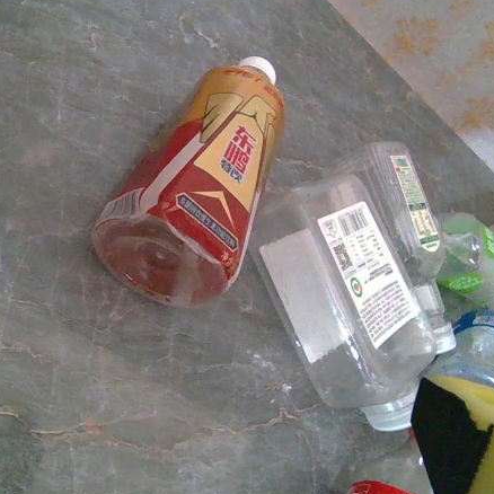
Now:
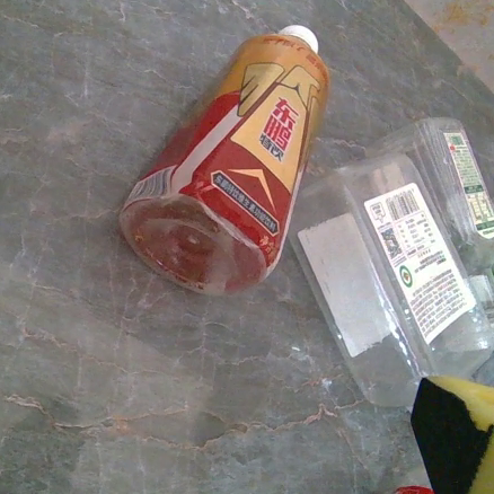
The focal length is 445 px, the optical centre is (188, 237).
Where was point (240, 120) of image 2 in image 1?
[203, 146]
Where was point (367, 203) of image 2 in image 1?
[320, 220]
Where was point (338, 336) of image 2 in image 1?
[297, 344]
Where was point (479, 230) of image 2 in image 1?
[423, 244]
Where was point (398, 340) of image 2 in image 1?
[350, 345]
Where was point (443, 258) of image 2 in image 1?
[390, 270]
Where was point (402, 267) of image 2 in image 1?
[352, 279]
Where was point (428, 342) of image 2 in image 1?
[376, 347]
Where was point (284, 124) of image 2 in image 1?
[243, 149]
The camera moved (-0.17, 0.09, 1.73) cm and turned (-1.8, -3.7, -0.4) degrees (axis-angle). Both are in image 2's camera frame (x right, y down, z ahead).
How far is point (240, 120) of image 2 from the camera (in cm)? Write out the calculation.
Match in image 1: (203, 146)
Lens distortion: small
Corrected for the turn = (203, 146) rotated by (1.8, 3.7, 0.4) degrees = (233, 131)
Parallax in y = 131 − 120 = 11 px
Pixels from centre = 131 − 237 = -106 px
Depth = (focal length × move down − pixels from centre × move ahead) / parallax = (445 × 0.09 − (-106) × 1.73) / 11 = (40.05 − (-183.38)) / 11 = 223.43 / 11 = 20.3 cm
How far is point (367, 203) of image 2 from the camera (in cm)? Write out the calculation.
Match in image 1: (320, 220)
Lens distortion: small
Corrected for the turn = (320, 220) rotated by (1.8, 3.7, 0.4) degrees = (352, 206)
Parallax in x = 352 − 367 = -15 px
Pixels from centre = 352 − 188 = 164 px
Depth = (focal length × move right − pixels from centre × move ahead) / parallax = (445 × (-0.17) − 164 × 1.73) / (-15) = (-75.65 − 283.72) / (-15) = -359.37 / (-15) = 24.0 cm
